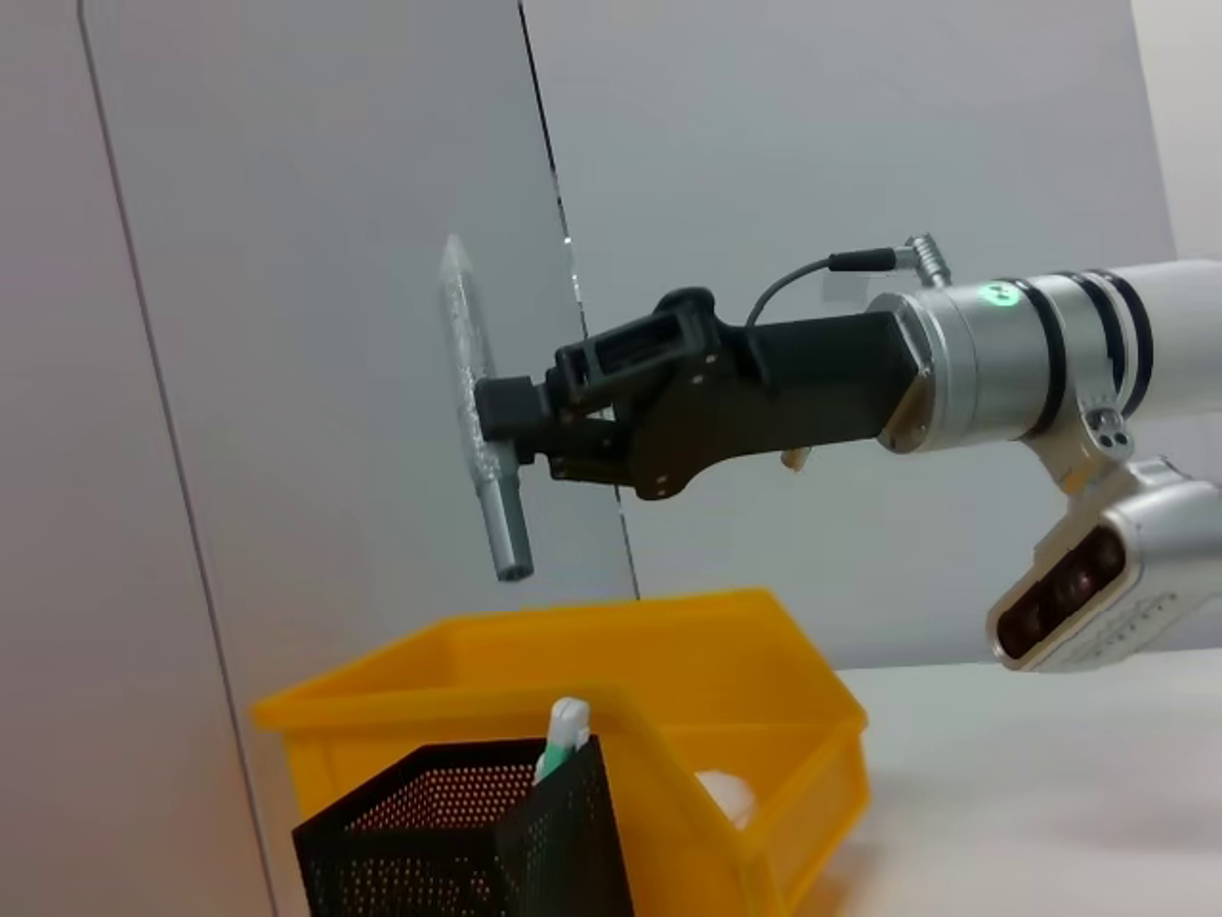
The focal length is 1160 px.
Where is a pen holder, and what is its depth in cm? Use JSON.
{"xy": [451, 835], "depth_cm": 32.6}
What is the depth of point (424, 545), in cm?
68.2
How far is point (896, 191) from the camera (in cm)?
79.1
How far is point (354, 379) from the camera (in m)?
0.652
